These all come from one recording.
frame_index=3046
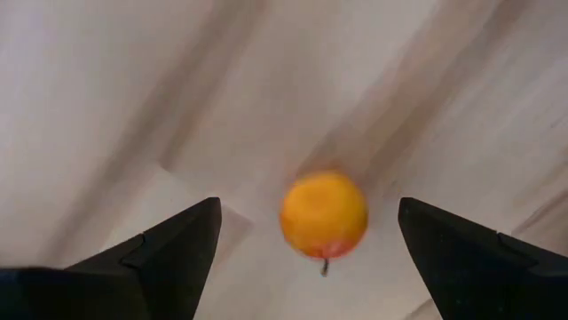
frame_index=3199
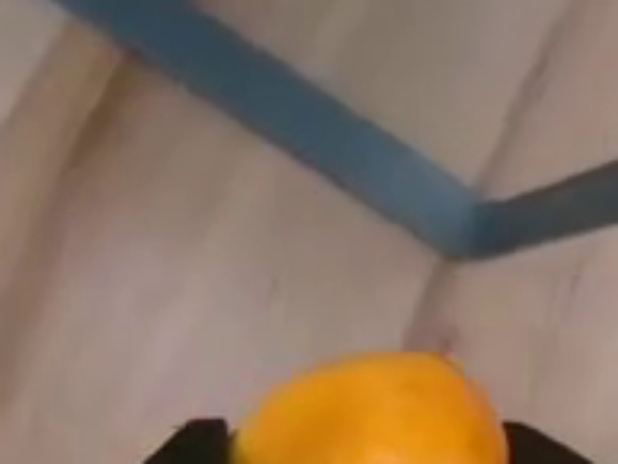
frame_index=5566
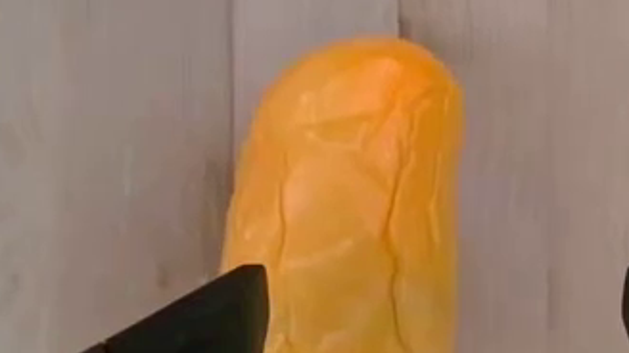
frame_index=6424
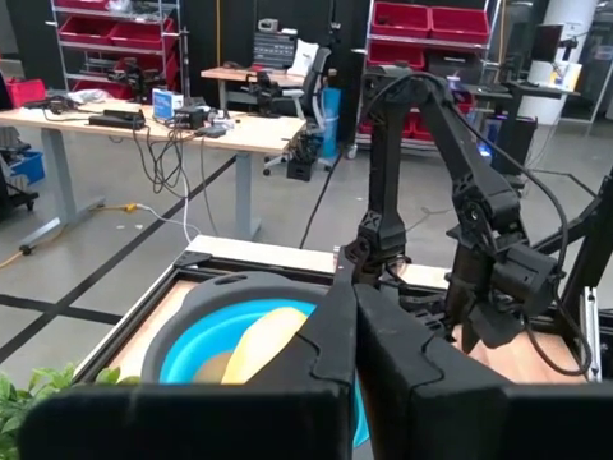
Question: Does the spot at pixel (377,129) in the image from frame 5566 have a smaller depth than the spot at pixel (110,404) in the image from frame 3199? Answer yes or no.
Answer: yes

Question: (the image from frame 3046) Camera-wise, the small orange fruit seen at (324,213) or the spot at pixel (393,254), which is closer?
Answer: small orange fruit seen at (324,213)

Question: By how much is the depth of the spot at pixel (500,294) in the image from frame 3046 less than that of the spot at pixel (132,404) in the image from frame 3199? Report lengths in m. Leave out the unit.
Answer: 0.137

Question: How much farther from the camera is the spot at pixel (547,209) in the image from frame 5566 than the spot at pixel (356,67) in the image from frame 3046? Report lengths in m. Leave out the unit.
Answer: 0.088

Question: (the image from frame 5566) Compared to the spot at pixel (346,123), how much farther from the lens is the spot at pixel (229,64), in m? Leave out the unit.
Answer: 0.045

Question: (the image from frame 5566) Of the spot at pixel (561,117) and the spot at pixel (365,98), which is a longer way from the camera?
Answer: spot at pixel (561,117)

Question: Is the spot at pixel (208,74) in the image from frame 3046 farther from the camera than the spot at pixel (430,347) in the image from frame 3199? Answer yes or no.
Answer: no

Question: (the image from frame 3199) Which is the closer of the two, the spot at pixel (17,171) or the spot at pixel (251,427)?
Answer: spot at pixel (251,427)

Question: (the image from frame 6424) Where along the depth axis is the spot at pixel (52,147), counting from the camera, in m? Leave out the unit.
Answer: 2.626

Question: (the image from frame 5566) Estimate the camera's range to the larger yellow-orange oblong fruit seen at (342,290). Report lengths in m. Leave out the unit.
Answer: 0.129

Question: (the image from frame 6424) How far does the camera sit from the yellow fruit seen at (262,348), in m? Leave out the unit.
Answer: 0.296

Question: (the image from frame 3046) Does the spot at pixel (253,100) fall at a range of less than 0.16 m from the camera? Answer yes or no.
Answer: yes

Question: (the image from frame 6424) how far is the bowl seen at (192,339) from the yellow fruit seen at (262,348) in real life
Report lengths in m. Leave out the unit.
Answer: 0.097

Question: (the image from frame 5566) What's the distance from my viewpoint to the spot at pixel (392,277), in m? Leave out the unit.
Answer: 0.127

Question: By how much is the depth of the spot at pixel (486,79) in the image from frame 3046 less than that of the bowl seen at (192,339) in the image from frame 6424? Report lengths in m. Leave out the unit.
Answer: 0.263

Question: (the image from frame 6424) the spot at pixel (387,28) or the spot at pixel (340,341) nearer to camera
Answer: spot at pixel (340,341)

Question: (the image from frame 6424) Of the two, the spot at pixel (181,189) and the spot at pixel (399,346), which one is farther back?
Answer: spot at pixel (181,189)

